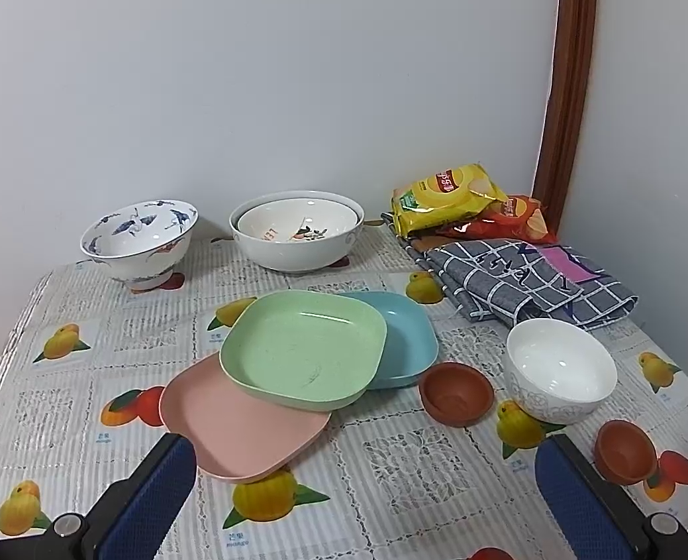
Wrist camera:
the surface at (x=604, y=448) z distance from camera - 0.31m
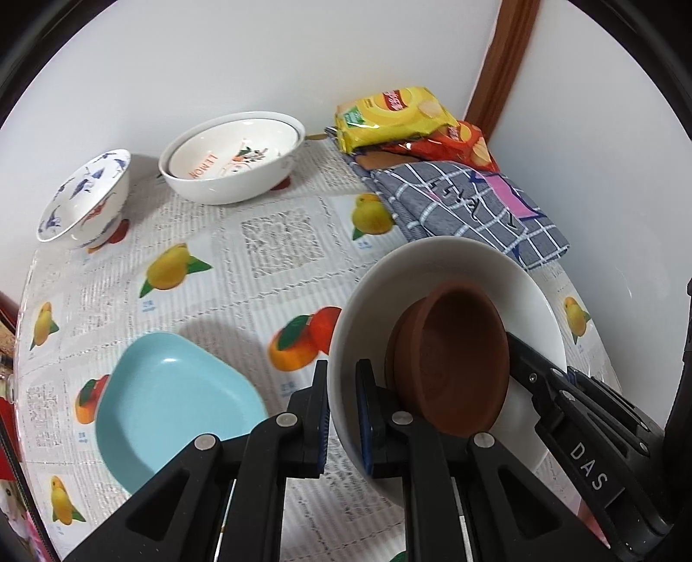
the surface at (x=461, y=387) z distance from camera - 0.12m
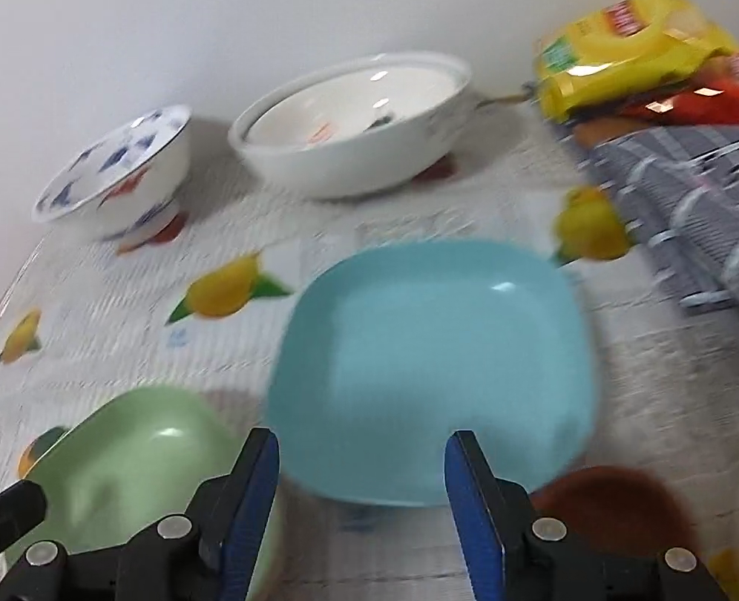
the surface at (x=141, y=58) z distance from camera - 0.39m
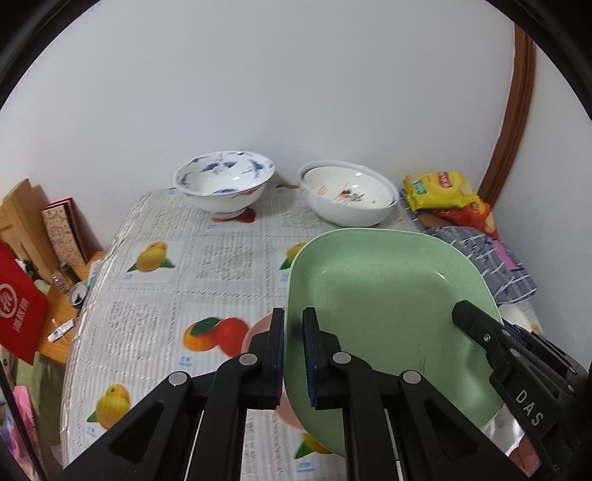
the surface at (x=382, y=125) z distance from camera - 0.42m
